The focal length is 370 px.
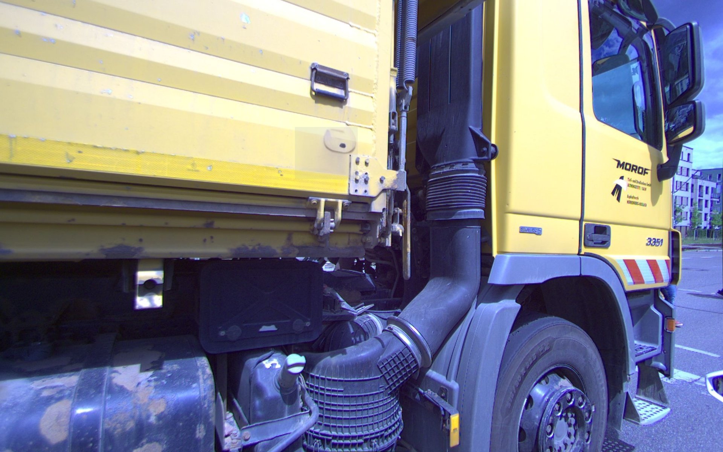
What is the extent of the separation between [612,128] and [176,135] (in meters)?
2.17

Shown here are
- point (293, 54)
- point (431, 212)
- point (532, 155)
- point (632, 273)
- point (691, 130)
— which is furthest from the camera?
point (632, 273)

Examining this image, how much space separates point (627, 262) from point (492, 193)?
50.3 inches

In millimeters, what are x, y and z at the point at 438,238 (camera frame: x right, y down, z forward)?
(339, 41, 1681)

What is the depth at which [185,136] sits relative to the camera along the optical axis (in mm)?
1273

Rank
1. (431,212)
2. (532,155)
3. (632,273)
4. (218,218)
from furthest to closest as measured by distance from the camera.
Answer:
(632,273) → (431,212) → (532,155) → (218,218)

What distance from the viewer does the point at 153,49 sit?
1.20 m

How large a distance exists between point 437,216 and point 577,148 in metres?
0.78

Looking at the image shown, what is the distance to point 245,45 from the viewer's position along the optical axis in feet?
3.40

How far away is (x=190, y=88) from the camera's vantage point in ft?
4.16

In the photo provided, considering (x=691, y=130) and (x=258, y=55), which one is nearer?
(x=258, y=55)

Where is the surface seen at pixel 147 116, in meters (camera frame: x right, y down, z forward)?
(-0.70, -0.35, 1.19)

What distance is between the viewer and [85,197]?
1102mm

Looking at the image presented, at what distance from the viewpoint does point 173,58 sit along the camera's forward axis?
47.9 inches

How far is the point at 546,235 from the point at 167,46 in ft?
5.17

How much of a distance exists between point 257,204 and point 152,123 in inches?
17.9

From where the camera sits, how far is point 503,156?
151 cm

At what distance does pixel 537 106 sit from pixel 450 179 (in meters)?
0.47

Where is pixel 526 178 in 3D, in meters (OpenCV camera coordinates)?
(0.73, -0.22, 1.66)

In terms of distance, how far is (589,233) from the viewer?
1934 millimetres

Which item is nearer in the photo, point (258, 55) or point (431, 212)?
point (258, 55)

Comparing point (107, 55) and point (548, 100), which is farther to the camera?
point (548, 100)

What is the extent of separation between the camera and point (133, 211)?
1104 millimetres
